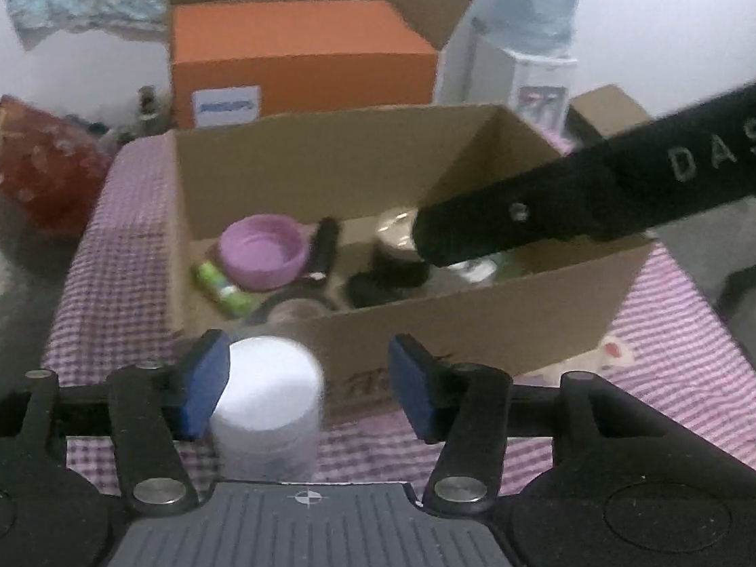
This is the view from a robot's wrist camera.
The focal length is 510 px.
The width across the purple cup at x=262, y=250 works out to 75 mm.
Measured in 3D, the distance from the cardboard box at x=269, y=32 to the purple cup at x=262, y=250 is 467 mm.
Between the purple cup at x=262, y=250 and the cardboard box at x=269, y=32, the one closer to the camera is the purple cup.
